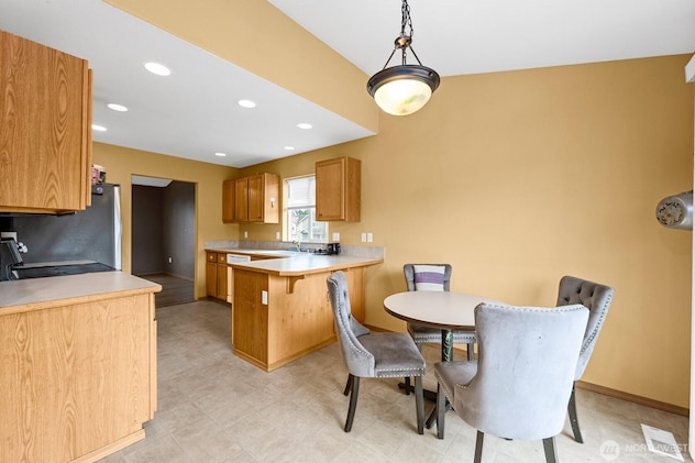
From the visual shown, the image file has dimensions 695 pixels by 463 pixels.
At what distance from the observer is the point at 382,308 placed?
138 inches

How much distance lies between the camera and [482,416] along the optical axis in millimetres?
1290

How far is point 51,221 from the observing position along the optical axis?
118 inches

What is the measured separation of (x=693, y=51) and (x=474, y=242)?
6.47ft

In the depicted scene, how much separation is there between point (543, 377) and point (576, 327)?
0.82 feet

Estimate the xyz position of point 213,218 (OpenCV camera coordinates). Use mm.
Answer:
(-2395, -236, 5232)

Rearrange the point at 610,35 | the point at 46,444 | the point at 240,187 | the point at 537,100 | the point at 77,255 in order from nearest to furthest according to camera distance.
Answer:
the point at 46,444
the point at 610,35
the point at 537,100
the point at 77,255
the point at 240,187

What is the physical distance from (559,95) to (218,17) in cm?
270

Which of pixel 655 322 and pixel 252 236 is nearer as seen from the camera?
pixel 655 322

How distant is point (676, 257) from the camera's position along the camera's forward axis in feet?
6.75

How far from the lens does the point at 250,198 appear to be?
486 cm

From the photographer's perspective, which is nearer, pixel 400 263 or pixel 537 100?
pixel 537 100

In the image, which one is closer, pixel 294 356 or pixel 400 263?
pixel 294 356

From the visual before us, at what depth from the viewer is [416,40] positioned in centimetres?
240

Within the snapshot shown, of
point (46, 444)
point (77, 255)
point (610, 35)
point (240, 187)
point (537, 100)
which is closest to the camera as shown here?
point (46, 444)

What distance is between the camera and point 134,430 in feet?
5.61

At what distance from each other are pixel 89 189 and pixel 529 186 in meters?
3.18

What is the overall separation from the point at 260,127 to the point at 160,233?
20.0ft

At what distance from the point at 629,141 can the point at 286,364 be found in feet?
11.0

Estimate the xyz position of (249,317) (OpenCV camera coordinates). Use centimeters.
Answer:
(-93, 81, 276)

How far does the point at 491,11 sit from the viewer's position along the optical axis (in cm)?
200

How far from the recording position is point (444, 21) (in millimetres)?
2140

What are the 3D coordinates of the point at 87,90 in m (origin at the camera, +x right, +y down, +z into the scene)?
(-1.40, -0.76, 1.58)
